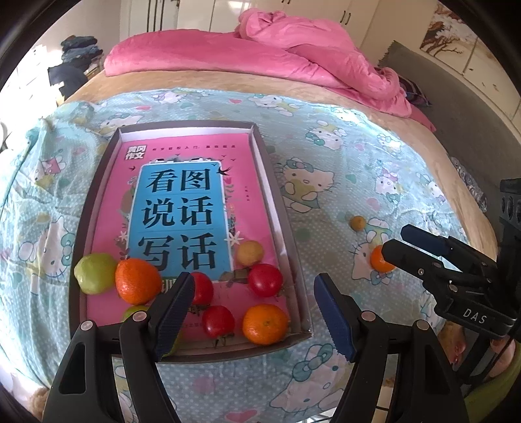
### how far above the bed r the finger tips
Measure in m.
I'd estimate 0.074 meters.

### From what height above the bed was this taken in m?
It's 0.201 meters up.

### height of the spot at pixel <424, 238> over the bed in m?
Its height is 0.099 meters.

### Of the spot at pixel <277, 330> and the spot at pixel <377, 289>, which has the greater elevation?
It's the spot at pixel <277, 330>.

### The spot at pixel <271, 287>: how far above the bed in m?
It's 0.028 meters up.

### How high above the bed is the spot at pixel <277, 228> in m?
It's 0.015 meters up.

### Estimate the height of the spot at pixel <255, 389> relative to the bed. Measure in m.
It's 0.000 meters up.

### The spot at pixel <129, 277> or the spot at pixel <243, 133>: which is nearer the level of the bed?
It's the spot at pixel <243, 133>.

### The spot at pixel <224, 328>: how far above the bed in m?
It's 0.027 meters up.

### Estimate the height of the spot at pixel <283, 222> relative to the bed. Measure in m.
It's 0.027 meters up.

